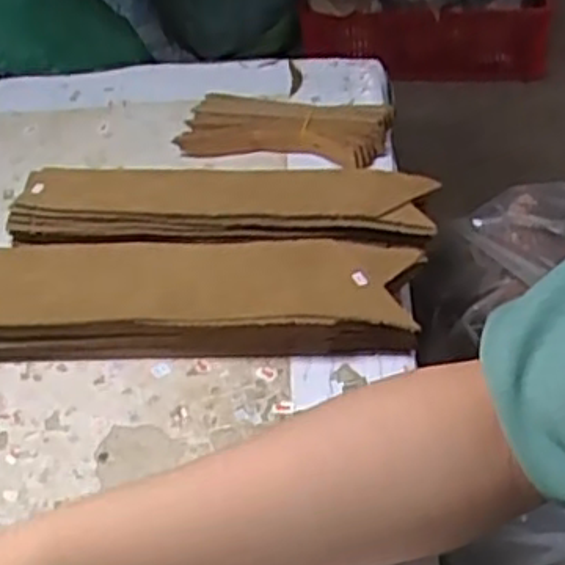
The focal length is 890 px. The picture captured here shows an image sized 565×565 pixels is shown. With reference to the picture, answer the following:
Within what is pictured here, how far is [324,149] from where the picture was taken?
572 mm

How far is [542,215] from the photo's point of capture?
785 millimetres

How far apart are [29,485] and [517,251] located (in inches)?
18.77

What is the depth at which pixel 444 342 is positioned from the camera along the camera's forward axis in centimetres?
71.6

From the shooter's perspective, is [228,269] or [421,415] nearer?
[421,415]

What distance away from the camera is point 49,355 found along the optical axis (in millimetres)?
480

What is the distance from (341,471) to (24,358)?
217 mm

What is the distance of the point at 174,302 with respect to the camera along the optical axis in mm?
449

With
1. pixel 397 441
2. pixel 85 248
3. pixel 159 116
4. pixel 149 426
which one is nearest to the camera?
pixel 397 441

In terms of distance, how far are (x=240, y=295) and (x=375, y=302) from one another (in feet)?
0.225

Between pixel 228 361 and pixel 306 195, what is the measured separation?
0.105m

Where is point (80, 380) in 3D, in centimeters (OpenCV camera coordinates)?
(-10.7, 5.2, 47.3)

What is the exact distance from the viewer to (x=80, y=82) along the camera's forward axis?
0.665 metres

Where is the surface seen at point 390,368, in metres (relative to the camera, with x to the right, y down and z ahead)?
(0.056, 0.044, 0.461)

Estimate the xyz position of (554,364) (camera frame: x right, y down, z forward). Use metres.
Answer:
(0.102, 0.031, 0.334)

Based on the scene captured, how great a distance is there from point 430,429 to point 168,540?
0.372ft

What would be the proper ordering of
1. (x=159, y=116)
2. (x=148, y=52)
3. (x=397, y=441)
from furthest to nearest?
(x=148, y=52) → (x=159, y=116) → (x=397, y=441)

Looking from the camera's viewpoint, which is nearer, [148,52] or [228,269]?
[228,269]

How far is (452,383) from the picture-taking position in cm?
37.4

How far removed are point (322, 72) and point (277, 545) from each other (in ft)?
1.321

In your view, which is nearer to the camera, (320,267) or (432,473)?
(432,473)

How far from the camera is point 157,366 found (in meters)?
0.472

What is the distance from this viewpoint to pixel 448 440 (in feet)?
1.173
